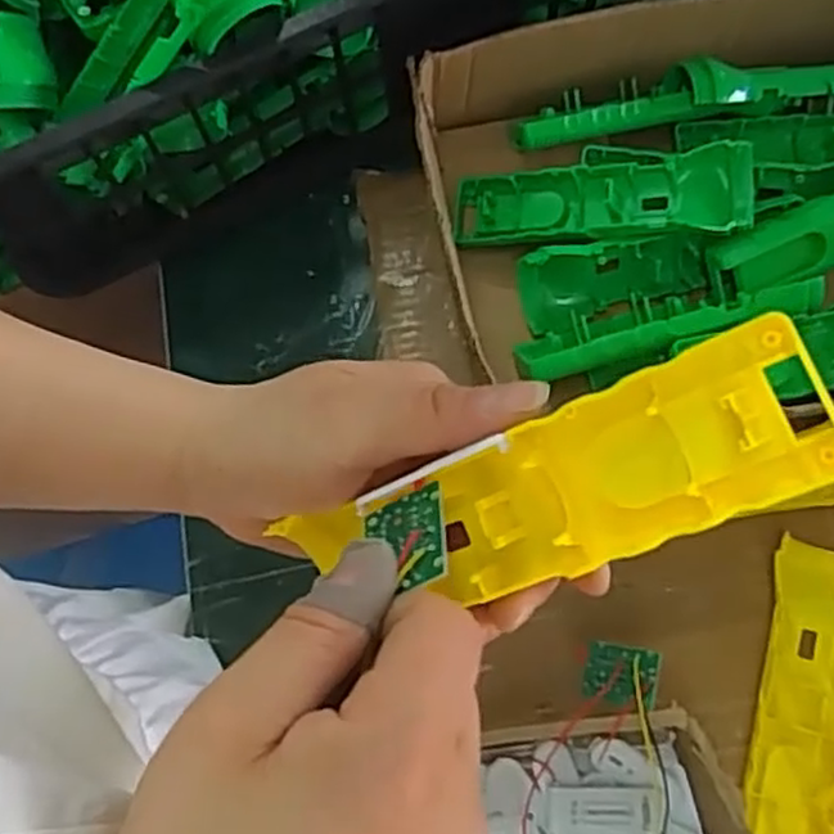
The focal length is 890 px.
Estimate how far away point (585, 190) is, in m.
0.498
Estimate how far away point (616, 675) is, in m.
0.402
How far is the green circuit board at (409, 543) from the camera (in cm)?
23.7
